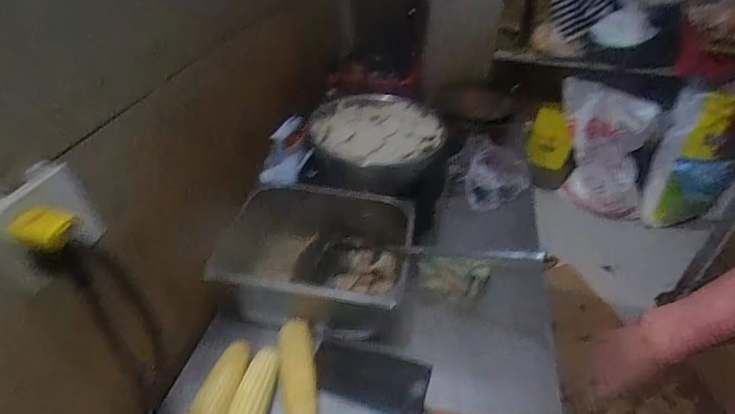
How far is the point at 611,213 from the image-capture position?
7.030 feet

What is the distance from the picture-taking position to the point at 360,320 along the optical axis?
76.6 cm

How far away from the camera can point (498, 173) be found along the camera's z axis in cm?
101.0

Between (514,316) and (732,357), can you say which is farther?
(514,316)

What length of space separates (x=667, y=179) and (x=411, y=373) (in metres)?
1.80

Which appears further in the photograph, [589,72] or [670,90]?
[670,90]

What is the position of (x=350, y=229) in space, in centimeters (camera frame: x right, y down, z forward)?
(-3.4, 4.6, 88.5)

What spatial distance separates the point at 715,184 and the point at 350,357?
2.01 m

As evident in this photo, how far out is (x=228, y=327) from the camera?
0.75m

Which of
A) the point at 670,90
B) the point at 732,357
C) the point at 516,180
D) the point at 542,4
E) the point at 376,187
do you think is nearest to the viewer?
the point at 732,357

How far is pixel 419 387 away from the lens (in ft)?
2.31

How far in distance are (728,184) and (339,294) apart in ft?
7.02

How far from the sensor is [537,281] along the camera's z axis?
813 millimetres

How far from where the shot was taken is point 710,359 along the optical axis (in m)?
0.45

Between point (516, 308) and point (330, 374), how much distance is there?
0.36 metres

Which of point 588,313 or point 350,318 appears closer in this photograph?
point 350,318

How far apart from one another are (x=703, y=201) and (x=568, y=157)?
0.66 meters

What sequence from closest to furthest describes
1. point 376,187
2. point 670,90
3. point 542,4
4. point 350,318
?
point 350,318, point 376,187, point 542,4, point 670,90

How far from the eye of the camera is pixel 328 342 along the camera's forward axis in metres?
0.75

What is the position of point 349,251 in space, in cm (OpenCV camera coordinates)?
(-3.6, 9.0, 87.4)

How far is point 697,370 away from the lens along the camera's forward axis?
0.46 meters

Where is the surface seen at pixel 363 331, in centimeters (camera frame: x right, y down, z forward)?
(-0.6, 22.2, 77.2)

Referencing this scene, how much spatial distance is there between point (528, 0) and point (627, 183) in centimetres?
103.4
